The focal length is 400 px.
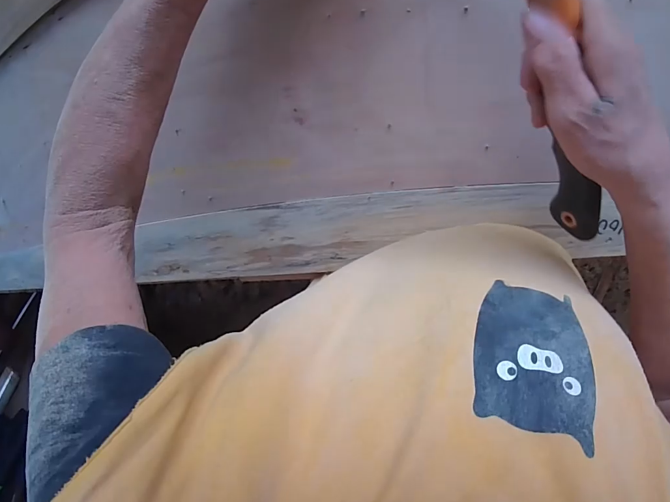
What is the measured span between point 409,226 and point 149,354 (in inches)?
10.73

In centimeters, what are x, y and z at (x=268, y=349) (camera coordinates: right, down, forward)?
(-3.7, 5.3, 21.1)

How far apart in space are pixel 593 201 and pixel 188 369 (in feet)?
0.905

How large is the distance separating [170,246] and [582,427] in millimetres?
471

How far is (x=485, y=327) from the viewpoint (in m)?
0.208

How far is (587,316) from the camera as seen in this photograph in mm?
218

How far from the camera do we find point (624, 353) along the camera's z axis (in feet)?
0.619

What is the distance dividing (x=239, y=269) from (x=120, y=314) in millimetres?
266

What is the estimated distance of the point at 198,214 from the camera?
441 mm

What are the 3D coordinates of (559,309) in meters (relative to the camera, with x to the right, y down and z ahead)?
(0.140, 0.036, 0.222)

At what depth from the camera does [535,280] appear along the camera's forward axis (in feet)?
0.831

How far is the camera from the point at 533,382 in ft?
0.576

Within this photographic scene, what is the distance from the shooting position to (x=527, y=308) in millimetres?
221

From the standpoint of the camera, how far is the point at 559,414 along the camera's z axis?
0.159m

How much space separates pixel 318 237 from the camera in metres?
0.427

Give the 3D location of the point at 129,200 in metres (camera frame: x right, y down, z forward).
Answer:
(-0.155, -0.038, 0.270)
